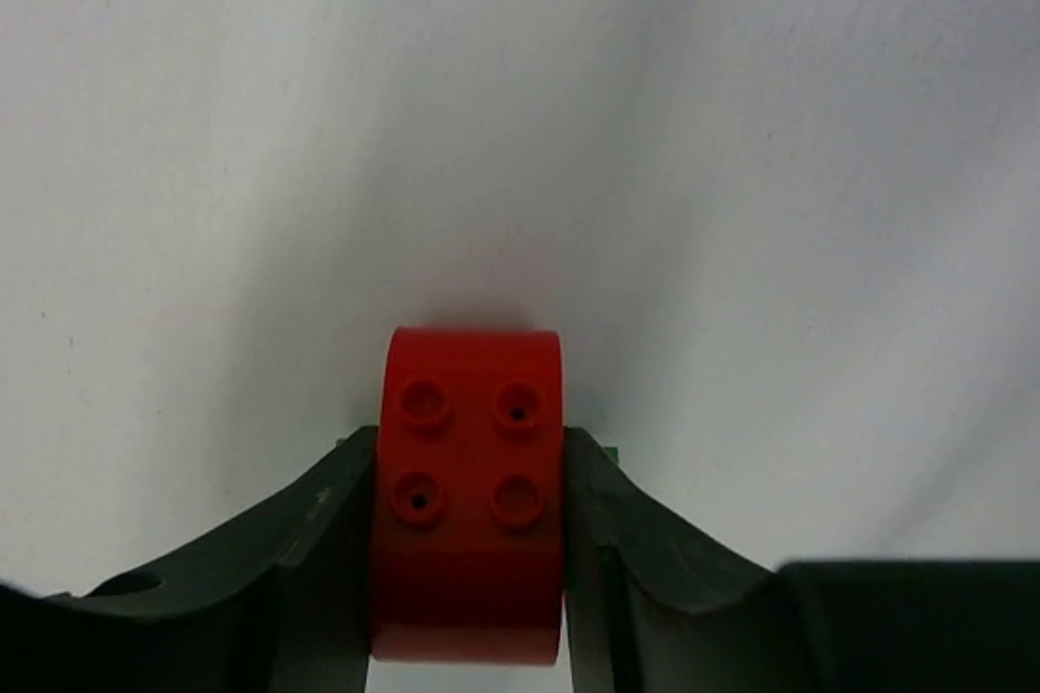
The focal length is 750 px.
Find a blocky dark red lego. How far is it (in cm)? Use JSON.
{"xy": [467, 521], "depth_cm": 12.1}
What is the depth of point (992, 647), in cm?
3.2
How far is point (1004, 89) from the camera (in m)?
0.137
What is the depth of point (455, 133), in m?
0.141
